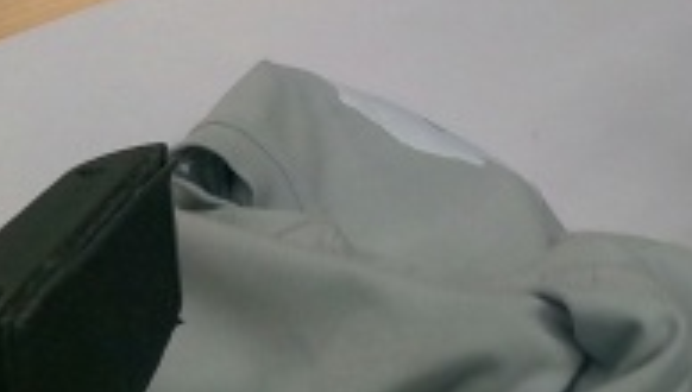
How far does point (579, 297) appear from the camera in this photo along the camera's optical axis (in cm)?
21.2

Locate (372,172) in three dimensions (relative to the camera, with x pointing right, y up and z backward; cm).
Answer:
(1.0, 0.9, -27.5)

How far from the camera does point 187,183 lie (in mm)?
254

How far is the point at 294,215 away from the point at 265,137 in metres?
0.032

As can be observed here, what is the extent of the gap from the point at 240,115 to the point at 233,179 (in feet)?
0.075

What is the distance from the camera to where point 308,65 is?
0.392m

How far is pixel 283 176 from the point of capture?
0.866 ft

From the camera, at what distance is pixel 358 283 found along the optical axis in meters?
0.213

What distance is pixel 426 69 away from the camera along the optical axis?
1.293 feet

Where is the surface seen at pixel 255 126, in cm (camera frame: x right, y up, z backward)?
(-3.1, 2.4, -26.7)

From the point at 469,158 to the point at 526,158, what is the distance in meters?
0.078

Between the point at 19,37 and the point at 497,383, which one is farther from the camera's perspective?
the point at 19,37

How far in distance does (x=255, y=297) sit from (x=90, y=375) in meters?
0.141

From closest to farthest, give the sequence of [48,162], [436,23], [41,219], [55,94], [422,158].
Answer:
1. [41,219]
2. [422,158]
3. [48,162]
4. [55,94]
5. [436,23]

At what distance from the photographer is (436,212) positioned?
10.56 inches

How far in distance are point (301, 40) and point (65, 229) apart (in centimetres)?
33.9

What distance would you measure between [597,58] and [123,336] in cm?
37.3

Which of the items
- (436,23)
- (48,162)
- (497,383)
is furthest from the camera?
(436,23)

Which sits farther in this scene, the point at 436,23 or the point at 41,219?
the point at 436,23

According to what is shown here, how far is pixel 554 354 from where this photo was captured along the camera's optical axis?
21.0cm

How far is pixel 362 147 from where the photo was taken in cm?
28.1

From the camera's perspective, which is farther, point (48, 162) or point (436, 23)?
point (436, 23)

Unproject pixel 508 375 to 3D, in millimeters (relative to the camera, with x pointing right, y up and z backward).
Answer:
(43, -47, -205)
